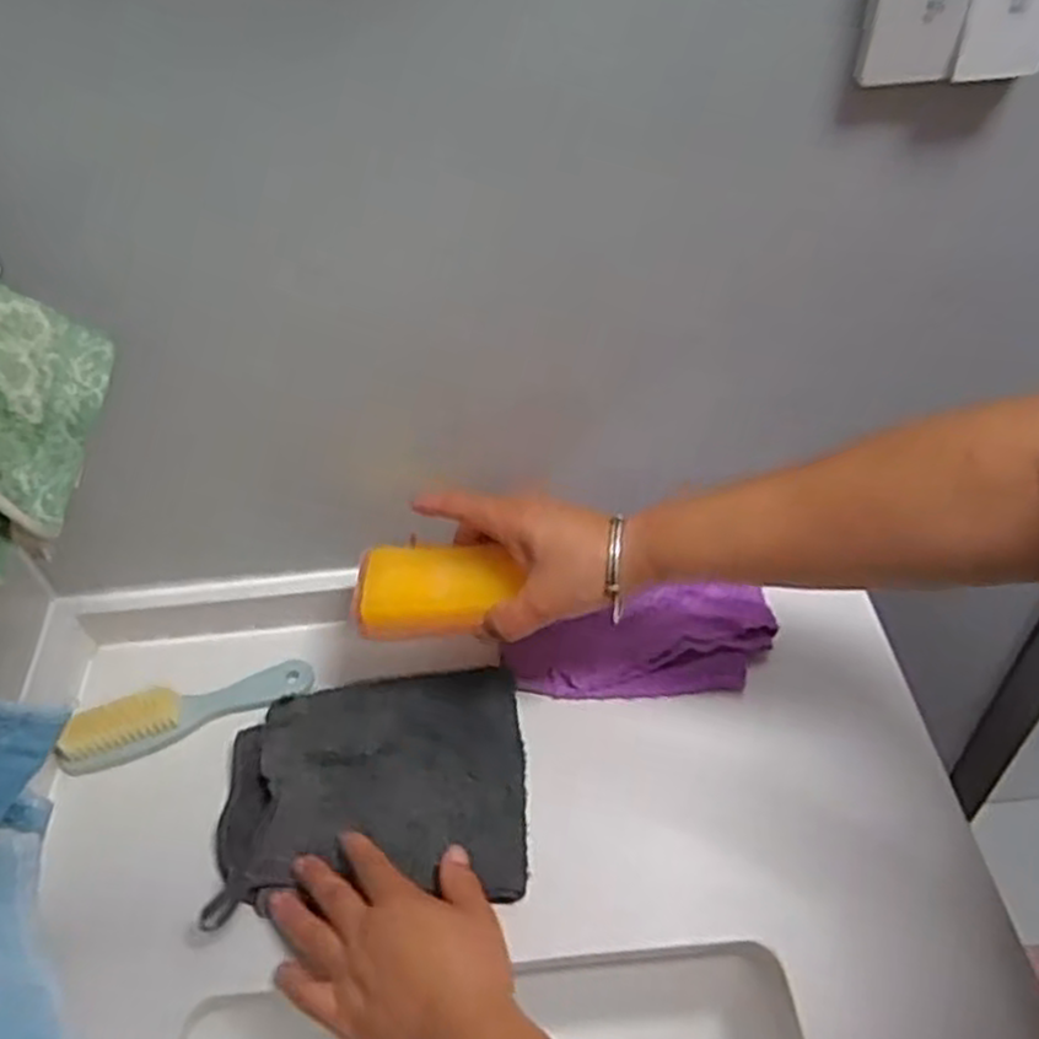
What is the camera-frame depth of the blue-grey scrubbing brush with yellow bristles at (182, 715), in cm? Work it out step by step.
Opposite edges: (54, 753), (312, 667)
Real size across the line of sight ≈ 18.4 cm
Size in pixels = √((312 − 54)² + (753 − 667)²) = 272 px
Focal length ≈ 920 px
Depth = focal length × real size ÷ size in pixels = 920 × 18.4 ÷ 272 = 62.2 cm
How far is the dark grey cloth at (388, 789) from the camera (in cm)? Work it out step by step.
Opposite edges: (217, 823), (527, 823)
Real size across the line of sight ≈ 19.8 cm
Size in pixels = 527 − 217 = 310 px
Depth = focal length × real size ÷ size in pixels = 920 × 19.8 ÷ 310 = 58.8 cm
